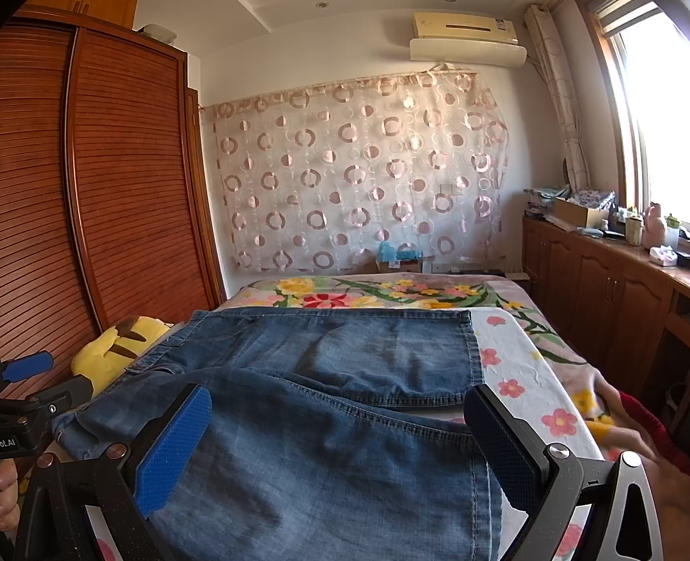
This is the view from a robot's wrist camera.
(1) Where in the image can you see a floral bedsheet?
Solution: (525, 387)
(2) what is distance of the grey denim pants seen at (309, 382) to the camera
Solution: No grey denim pants visible
(3) Check whether the distance from the camera to the surface at (467, 286) is below 9 feet. (Y/N)
Solution: Y
(4) Give the pixel coordinates of the pants.
Solution: (330, 407)
